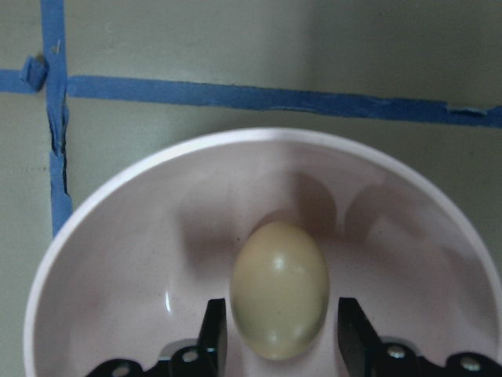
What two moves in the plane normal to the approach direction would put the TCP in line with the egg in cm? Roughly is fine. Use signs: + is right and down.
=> (+0, -2)
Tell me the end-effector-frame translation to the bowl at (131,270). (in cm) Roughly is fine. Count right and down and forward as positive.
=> (-6, -2, -1)
